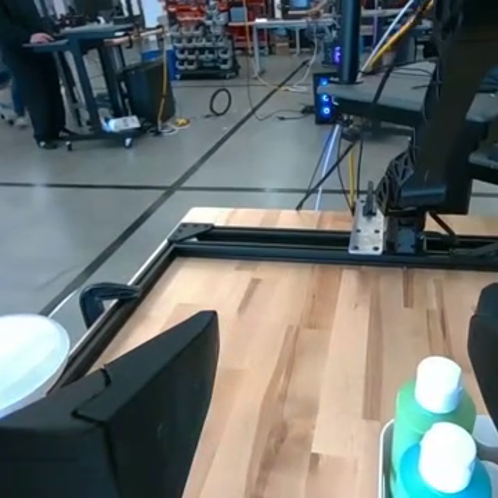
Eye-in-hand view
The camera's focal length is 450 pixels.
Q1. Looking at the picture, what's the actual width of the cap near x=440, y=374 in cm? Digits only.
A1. 2.6

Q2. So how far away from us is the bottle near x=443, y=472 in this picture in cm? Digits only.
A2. 22.2

